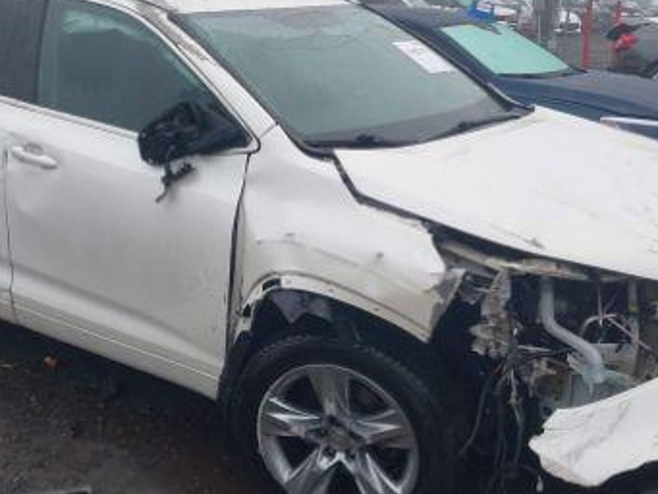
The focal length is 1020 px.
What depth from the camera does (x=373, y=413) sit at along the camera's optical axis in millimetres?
3338

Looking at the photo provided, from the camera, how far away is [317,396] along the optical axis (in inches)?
134

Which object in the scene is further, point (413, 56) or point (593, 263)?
point (413, 56)

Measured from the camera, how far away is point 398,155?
11.3ft

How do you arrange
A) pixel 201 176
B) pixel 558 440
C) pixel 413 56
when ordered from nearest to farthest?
pixel 558 440 → pixel 201 176 → pixel 413 56

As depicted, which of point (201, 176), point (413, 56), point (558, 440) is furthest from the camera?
point (413, 56)

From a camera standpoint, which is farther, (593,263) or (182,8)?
(182,8)

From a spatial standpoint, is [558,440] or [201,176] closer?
[558,440]

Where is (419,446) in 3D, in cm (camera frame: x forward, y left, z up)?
(319, -28, -61)

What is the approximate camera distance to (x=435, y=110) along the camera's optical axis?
4060 mm

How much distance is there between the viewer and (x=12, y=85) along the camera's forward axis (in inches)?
159

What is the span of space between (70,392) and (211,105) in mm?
1601

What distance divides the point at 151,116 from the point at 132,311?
716 millimetres

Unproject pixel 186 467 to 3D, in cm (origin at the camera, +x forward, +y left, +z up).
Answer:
(382, 54, -82)

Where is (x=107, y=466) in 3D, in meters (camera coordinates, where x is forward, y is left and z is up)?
(3.82, 0.83, -0.82)

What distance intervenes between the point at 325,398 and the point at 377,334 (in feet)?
1.04

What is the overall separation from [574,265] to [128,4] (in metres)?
1.94

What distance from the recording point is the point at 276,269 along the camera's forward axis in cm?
325

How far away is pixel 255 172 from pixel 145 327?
2.45ft

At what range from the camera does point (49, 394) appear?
4370 millimetres

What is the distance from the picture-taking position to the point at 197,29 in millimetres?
3728

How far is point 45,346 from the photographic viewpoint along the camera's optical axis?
192 inches

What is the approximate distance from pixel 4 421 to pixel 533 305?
2.26 meters
